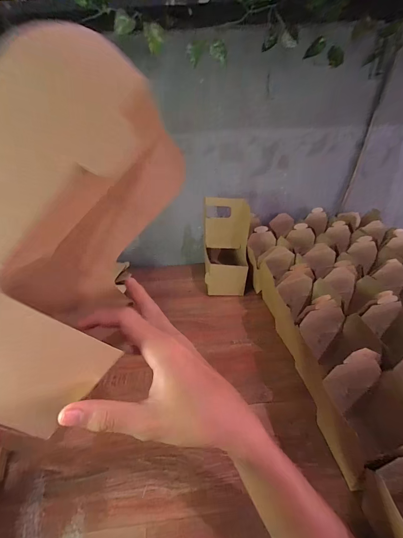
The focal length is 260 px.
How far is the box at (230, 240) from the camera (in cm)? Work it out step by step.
Edge pixels: (227, 198), (225, 296)
Real size ~ 25.9 cm
Size in the image = sqrt((227 - 225)**2 + (296 - 198)**2) = 98 px
Distance = focal length * real size / size in the image = 260 * 25.9 / 98 = 68.7 cm
